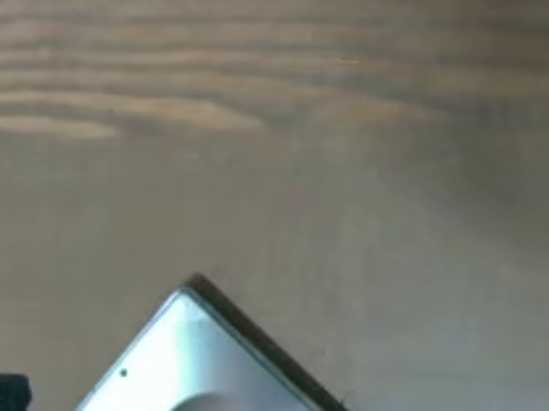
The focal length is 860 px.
Let me know the depth of the surface at column 315, row 109. Give it in meters. Answer: 0.345 metres
What depth does the camera see the surface at column 88, row 148 at? Give it in meters. Answer: 0.374 metres
Quick one: the surface at column 64, row 61 nearer the lens than the surface at column 349, row 351? Answer yes or no. Answer: No
